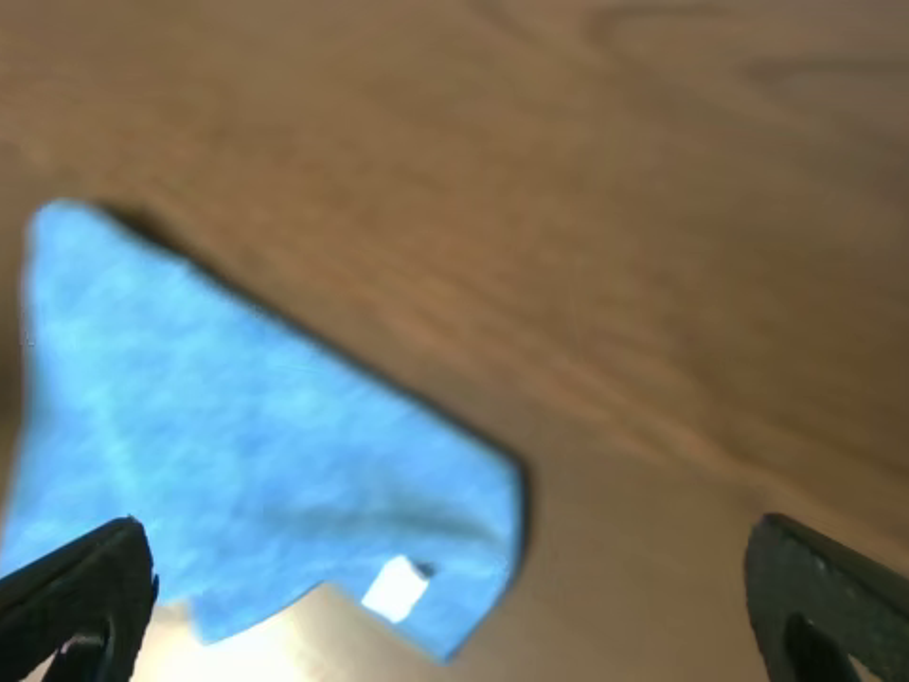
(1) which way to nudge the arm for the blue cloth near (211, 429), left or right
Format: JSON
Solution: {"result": "left"}
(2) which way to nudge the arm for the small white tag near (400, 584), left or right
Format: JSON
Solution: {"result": "left"}
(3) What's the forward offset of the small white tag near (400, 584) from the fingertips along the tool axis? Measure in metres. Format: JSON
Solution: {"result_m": 0.165}
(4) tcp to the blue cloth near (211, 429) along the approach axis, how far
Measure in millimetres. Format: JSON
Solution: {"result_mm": 230}
